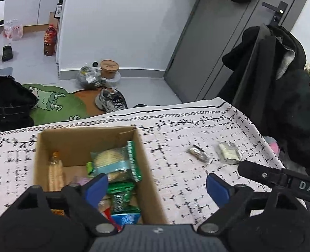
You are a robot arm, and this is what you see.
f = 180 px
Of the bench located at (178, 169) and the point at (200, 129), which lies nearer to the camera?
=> the bench located at (178, 169)
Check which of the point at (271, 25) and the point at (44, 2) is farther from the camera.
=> the point at (44, 2)
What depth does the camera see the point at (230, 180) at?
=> 37.6 centimeters
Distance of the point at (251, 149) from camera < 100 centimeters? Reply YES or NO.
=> YES
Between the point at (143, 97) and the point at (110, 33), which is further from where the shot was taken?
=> the point at (143, 97)
